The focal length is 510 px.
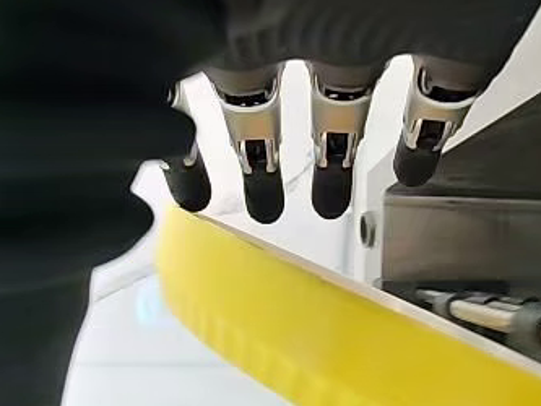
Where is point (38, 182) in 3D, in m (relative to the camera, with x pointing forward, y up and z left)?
(0.053, 0.002, 0.023)

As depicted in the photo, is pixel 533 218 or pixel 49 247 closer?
pixel 49 247

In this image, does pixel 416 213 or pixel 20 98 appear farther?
pixel 416 213

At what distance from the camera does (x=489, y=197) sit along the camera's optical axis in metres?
0.35

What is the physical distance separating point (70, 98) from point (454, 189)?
322 millimetres

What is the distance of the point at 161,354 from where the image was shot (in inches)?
20.74

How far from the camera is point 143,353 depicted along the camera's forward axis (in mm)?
527

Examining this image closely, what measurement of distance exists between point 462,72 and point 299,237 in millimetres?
421

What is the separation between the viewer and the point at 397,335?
0.11 m

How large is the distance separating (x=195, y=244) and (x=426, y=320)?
0.07 metres

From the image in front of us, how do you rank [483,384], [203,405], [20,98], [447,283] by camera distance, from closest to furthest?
[20,98], [483,384], [447,283], [203,405]

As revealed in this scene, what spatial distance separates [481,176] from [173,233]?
218 mm

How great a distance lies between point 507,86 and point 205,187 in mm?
120

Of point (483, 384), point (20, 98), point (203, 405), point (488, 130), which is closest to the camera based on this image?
point (20, 98)

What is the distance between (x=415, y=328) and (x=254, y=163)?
0.07 m

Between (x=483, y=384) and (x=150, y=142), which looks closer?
(x=150, y=142)

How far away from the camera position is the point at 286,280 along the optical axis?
12.4 cm

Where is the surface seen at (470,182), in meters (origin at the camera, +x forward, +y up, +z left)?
(0.330, 0.012, -0.127)

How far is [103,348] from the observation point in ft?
1.73

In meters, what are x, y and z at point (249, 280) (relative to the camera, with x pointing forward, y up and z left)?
(0.130, -0.020, 0.005)

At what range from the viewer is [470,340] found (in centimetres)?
11.0

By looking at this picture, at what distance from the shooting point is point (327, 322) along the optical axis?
11.5cm

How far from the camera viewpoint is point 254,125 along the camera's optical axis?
146 millimetres
